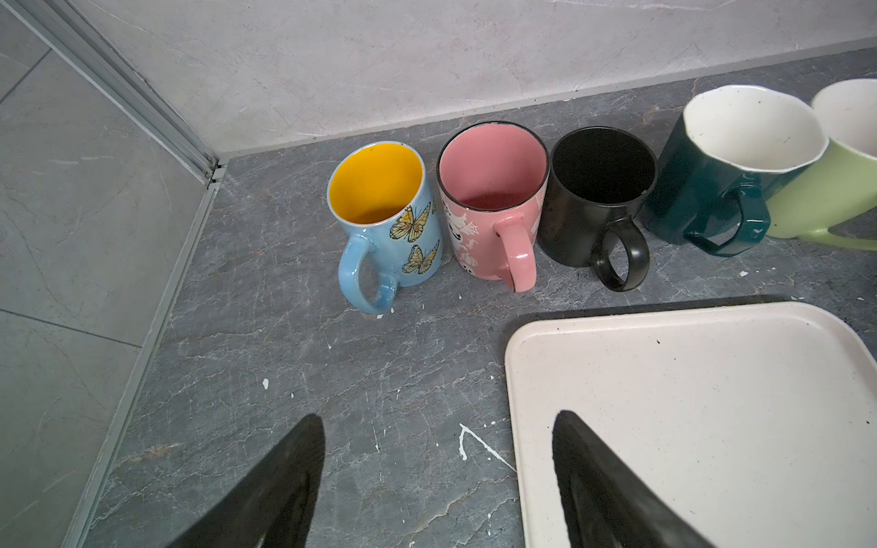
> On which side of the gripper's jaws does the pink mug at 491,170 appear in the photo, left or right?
right
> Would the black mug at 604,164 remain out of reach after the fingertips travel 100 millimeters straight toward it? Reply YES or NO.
YES
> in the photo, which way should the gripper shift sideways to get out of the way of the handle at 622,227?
left
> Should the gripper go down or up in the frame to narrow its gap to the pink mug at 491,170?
up
